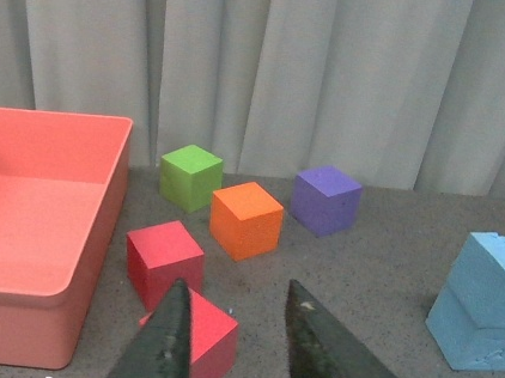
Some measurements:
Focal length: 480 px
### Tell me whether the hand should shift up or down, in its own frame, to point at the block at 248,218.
Down.

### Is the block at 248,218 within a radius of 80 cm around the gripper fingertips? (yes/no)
Yes.

